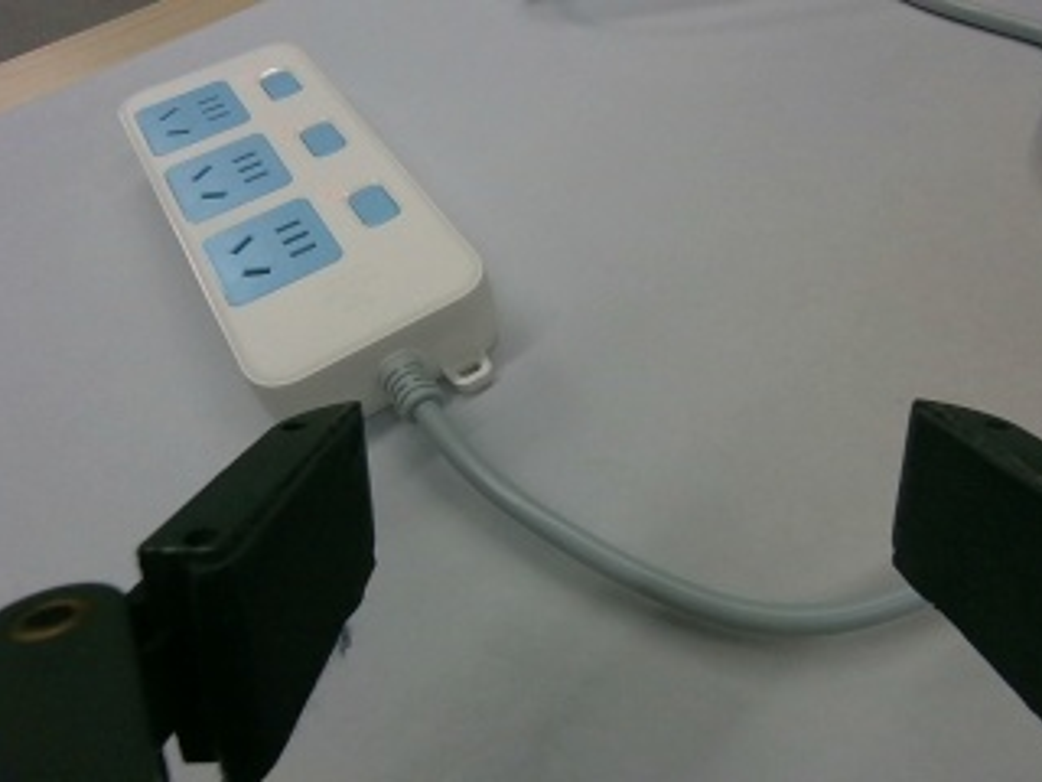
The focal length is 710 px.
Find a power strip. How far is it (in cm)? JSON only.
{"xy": [337, 268], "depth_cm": 20.0}
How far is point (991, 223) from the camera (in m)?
0.244
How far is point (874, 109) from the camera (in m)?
0.284
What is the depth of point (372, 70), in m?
0.318
